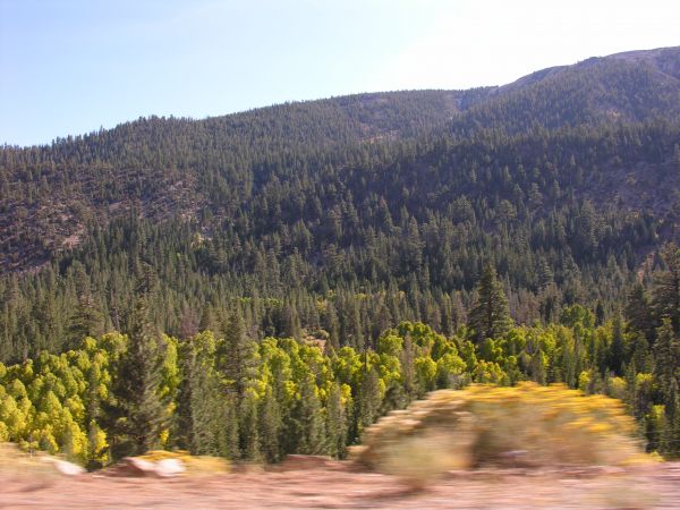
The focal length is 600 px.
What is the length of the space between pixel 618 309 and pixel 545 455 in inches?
2870

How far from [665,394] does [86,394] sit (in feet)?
159

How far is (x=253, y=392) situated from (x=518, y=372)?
24423mm

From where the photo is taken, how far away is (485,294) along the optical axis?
6312 cm

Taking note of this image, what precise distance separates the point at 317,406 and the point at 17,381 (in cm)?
3454

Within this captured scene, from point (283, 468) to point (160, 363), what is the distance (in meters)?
27.0

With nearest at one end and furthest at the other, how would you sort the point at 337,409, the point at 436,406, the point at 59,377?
the point at 436,406, the point at 337,409, the point at 59,377

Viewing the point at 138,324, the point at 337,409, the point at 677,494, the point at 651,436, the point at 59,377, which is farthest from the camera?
the point at 59,377

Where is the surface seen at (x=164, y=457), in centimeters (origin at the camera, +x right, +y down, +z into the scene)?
(-204, 235, 701)

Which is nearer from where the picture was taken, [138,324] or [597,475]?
[597,475]

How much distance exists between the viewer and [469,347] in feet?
227

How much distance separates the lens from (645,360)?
58.0m

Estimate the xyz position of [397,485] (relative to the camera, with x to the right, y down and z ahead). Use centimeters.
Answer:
(56, 224, 585)

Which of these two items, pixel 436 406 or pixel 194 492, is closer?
pixel 194 492

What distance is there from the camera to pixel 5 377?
220 feet

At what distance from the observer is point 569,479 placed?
18.8 feet

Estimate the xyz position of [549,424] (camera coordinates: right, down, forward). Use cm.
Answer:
(228, 184, 656)

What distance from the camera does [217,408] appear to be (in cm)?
4447

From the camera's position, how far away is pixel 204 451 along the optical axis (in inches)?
1425

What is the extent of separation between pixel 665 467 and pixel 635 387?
44627mm

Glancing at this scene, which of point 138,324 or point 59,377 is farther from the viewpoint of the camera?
point 59,377

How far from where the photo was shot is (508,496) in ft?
17.3

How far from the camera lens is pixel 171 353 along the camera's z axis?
240ft
